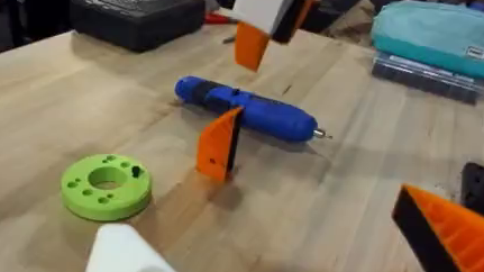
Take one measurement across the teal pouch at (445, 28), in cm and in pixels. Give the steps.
Physical span ≈ 11.0 cm
Edges: (435, 65), (452, 6)
Span in the image = √((452 − 435)² + (65 − 6)²) = 61 px
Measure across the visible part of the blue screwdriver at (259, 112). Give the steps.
Physical span ≈ 21.9 cm
Edges: (175, 85), (326, 135)
Span in the image = √((326 − 175)² + (135 − 85)²) = 159 px
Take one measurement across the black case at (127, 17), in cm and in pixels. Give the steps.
Physical span ≈ 26.4 cm
Edges: (71, 17), (203, 17)
Span in the image = 203 − 71 = 132 px
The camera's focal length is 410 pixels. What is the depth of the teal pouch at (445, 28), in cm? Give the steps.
Distance = focal length × physical span / span in the image = 410 × 11.0 / 61 = 73.9 cm
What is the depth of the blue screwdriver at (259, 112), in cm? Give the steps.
Distance = focal length × physical span / span in the image = 410 × 21.9 / 159 = 56.5 cm
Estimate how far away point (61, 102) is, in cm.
55.6
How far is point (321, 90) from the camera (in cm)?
69.2
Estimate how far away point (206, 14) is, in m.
0.910
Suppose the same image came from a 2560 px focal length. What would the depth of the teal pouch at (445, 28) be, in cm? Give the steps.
Distance = focal length × physical span / span in the image = 2560 × 11.0 / 61 = 461.6 cm
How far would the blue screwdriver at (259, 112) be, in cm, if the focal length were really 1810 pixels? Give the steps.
Distance = focal length × physical span / span in the image = 1810 × 21.9 / 159 = 249.3 cm
